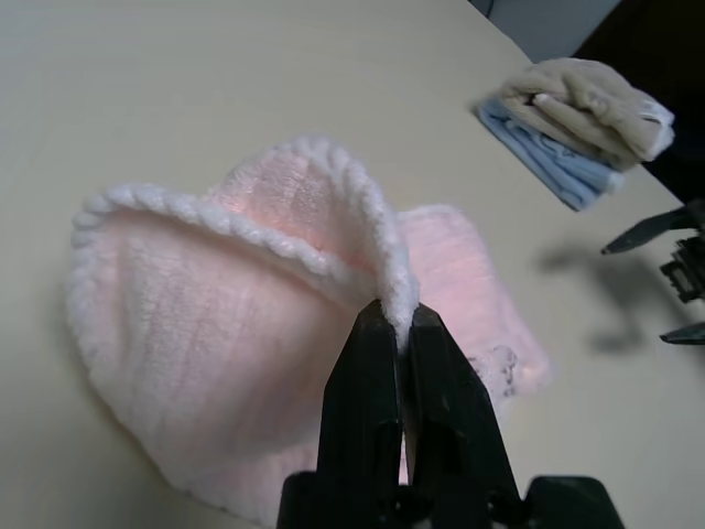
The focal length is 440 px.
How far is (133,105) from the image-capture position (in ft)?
0.96

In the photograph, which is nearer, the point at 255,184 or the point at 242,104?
the point at 255,184

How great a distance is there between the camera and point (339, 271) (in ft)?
0.43

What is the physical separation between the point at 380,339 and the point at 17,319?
0.596 ft

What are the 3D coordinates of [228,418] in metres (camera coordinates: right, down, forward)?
(-0.041, 0.050, 0.143)

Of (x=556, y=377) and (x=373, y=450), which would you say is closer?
(x=373, y=450)

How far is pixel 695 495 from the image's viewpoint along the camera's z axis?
0.30 m

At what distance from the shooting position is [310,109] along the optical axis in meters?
0.37

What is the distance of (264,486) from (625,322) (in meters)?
0.37

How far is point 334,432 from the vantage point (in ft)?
0.24

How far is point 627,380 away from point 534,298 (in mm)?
97

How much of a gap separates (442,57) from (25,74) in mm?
468

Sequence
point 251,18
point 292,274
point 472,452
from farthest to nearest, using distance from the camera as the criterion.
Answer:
1. point 251,18
2. point 292,274
3. point 472,452

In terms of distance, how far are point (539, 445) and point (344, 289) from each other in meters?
0.21

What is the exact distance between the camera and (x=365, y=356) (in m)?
0.09

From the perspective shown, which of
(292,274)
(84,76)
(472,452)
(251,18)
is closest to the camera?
(472,452)

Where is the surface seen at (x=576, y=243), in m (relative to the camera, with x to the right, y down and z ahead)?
(0.227, -0.024, 0.436)

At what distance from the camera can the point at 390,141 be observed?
39.9 centimetres

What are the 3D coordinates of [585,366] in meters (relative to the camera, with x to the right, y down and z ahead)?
(0.181, 0.077, 0.333)

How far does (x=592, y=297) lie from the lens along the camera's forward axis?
1.286 feet

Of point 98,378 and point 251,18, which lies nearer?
point 98,378

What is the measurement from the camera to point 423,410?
3.05 inches
